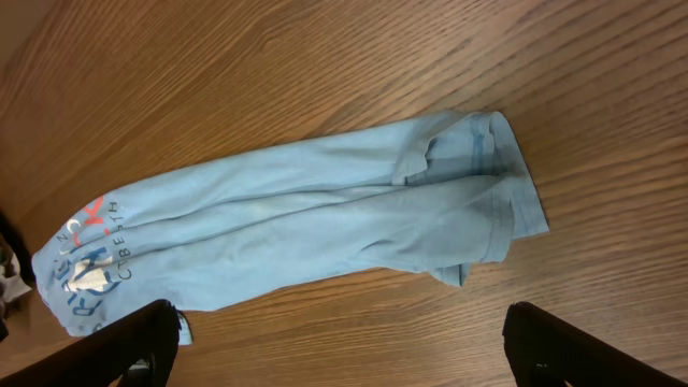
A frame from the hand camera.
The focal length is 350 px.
true distance the spot at <85, 83> to the spot at <674, 140>: 564 mm.
the spot at <118, 350> depth estimate: 70 mm.
the spot at <85, 83> depth value: 411 mm.
depth to the spot at <540, 260>: 279 mm.
